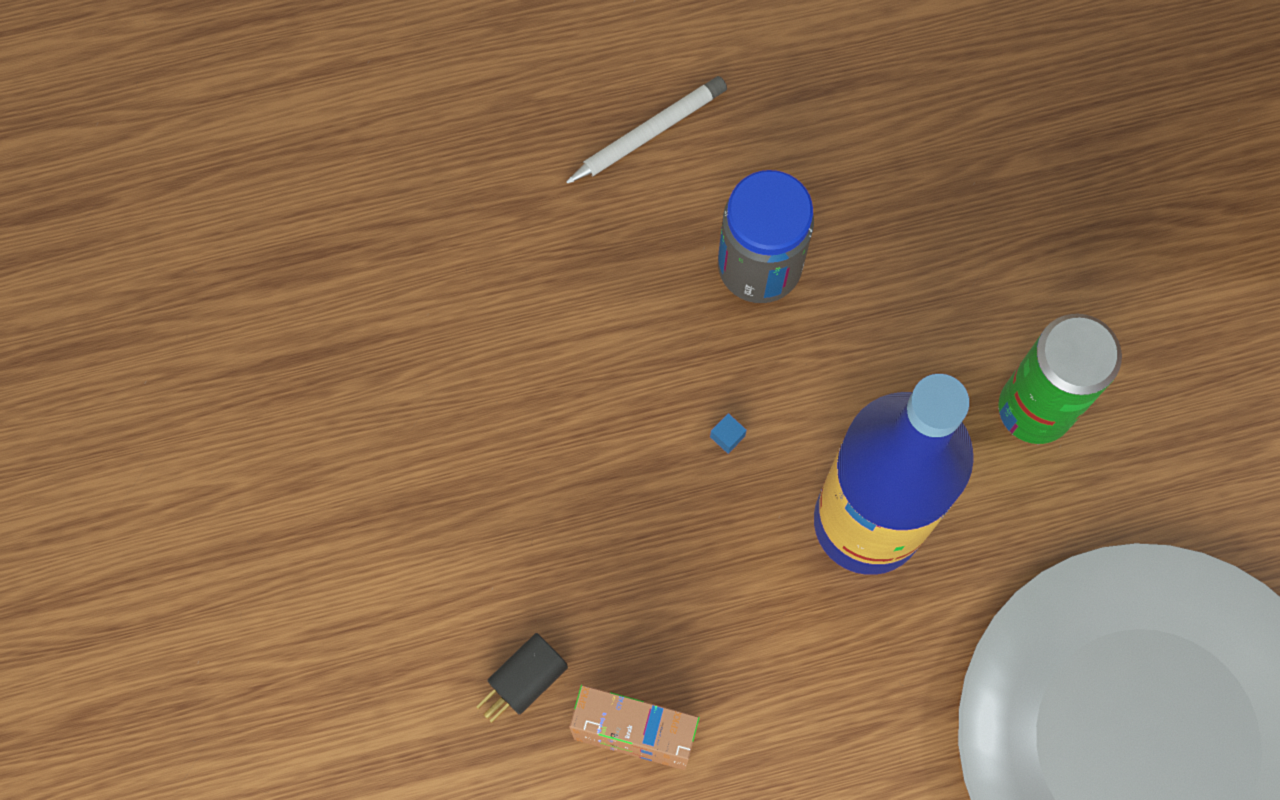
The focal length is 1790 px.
From this vantage point, how far off is the jar located at <765, 236>? Report lengths in m.
approximately 1.17 m

what is distance between the jar located at <765, 236> and the marker located at <650, 128>
Report lengths in m.
approximately 0.17 m

depth from camera for the charger located at <524, 676>
Report lengths in m.
approximately 1.17 m

Camera distance of the bottle located at <895, 476>? Report lengths in m.
approximately 1.01 m

Checking: how far is the point at <983, 535> from my camera right now? Report lengths in m.
approximately 1.22 m

What is the distance between the charger located at <524, 676> and the point at <1019, 477>, measured point to point? Report lengths in m.
approximately 0.37 m

